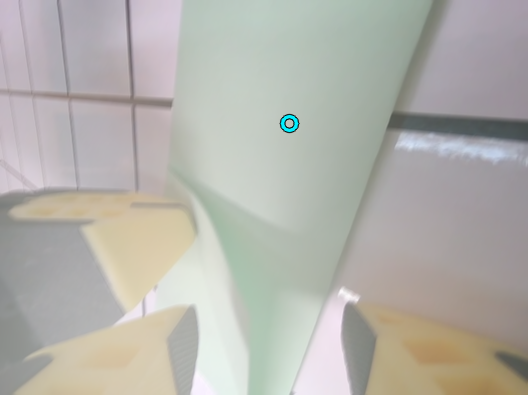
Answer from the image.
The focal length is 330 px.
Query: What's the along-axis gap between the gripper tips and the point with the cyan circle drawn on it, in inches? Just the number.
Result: 1.2
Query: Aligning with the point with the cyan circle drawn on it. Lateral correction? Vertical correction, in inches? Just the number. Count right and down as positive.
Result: (0.2, -1.9)
